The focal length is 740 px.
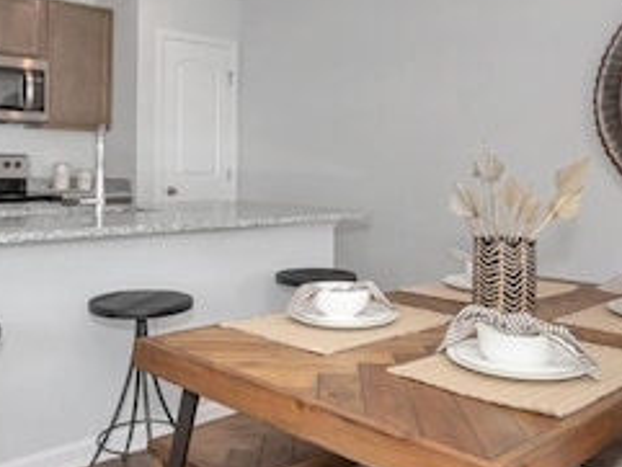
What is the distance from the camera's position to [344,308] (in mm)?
1767

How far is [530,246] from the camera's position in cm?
184

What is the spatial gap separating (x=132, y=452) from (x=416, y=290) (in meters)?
1.42

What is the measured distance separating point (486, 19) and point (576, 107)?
2.43ft

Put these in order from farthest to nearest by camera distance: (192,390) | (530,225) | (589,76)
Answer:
(589,76)
(530,225)
(192,390)

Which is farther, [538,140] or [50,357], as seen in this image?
[538,140]

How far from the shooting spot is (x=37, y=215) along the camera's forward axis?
10.5ft

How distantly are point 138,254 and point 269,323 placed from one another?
1309 millimetres

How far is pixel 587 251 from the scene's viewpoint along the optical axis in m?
3.71

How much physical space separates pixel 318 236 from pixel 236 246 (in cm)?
54

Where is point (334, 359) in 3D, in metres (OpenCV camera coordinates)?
(0.05, 0.26, 1.52)

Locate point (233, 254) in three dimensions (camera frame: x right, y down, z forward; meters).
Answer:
(-0.35, 0.09, 3.31)

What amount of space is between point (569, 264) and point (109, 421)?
233 centimetres

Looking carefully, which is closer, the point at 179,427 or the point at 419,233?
the point at 179,427

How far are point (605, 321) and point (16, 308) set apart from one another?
6.38 ft

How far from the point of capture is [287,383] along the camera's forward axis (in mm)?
1365

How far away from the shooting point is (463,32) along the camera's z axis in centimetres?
415

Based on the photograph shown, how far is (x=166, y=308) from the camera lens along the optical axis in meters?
2.57

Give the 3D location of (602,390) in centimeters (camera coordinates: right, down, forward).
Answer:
(52, 28, 133)

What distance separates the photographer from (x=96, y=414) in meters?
2.92

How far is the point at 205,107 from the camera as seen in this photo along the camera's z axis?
5.48 meters

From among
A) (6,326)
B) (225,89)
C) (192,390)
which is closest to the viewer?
(192,390)
